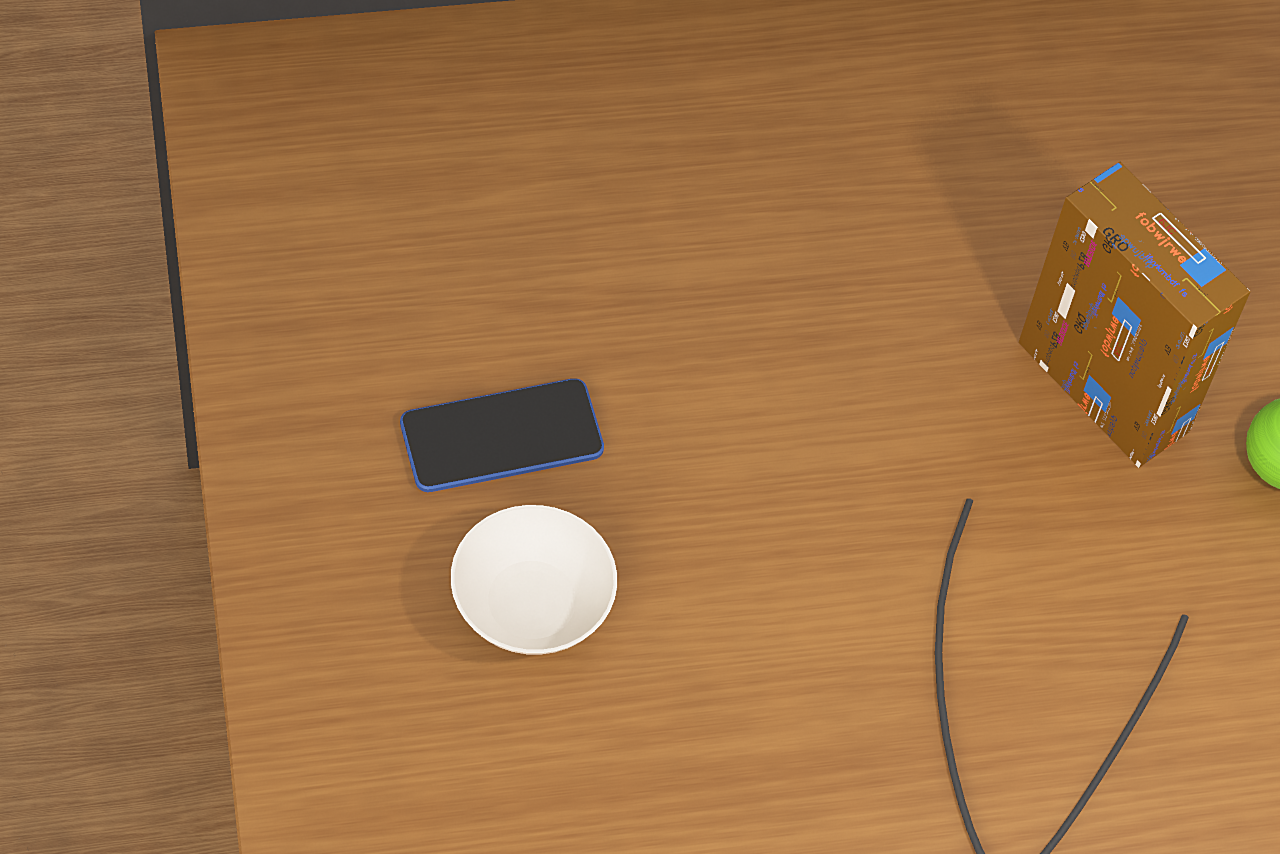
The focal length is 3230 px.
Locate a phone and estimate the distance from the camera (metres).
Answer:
(501,435), 2.653 metres

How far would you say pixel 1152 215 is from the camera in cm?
254.9

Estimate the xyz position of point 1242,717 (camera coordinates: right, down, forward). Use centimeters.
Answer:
(48.1, 23.2, 258.1)

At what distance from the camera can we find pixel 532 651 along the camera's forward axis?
8.265 ft

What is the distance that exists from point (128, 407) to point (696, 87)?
97.2 centimetres

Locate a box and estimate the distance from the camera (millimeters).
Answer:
(1131, 314), 2567 millimeters

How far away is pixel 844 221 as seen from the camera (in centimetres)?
279.3

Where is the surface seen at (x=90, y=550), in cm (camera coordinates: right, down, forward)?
(-58.9, 13.2, 346.4)

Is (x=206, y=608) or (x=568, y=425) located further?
(x=206, y=608)

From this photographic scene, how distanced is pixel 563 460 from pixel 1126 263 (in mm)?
484

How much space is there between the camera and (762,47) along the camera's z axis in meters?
2.88

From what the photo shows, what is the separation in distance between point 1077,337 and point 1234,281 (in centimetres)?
17.4

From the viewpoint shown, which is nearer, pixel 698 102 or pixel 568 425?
pixel 568 425

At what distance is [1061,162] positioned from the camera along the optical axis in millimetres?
2841

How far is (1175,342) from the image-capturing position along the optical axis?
2.54 metres

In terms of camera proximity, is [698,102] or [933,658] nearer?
[933,658]

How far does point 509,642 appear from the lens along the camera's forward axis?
2.55m

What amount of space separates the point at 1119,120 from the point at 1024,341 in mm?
261

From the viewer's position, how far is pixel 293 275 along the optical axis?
8.946 feet
